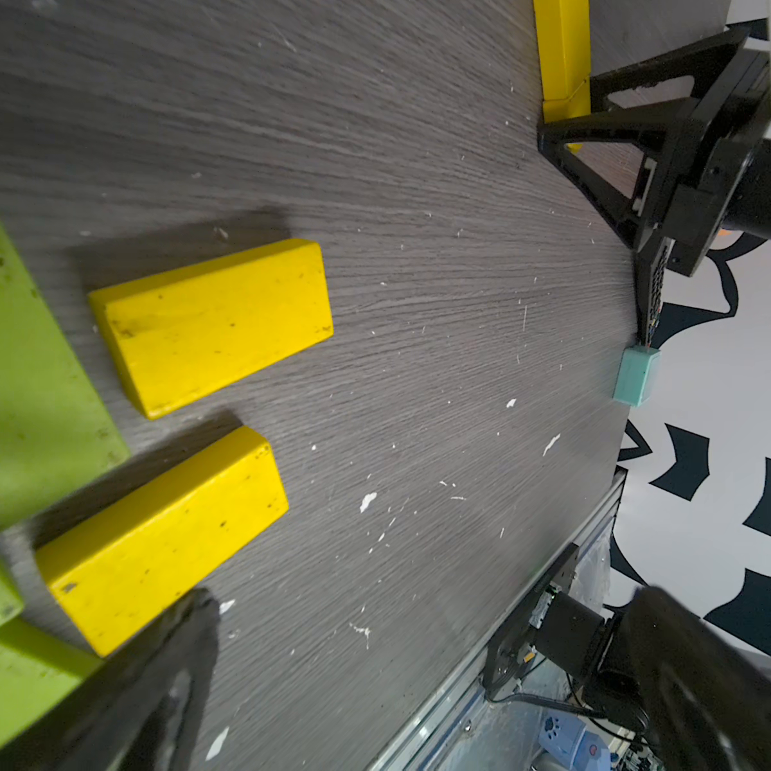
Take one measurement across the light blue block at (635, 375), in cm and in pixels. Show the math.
Physical span ≈ 6.6 cm
Edge pixels: (629, 404), (643, 346)
Apparent span = sqrt((643 - 629)^2 + (404 - 346)^2) = 60 px
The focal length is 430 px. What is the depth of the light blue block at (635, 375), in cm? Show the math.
Distance from the camera = focal length * physical span / apparent span = 430 * 6.6 / 60 = 47.3 cm
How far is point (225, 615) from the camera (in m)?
0.16
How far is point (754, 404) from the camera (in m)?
0.57
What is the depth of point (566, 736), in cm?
65.0
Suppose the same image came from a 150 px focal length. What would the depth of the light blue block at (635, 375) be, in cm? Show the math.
Distance from the camera = focal length * physical span / apparent span = 150 * 6.6 / 60 = 16.5 cm
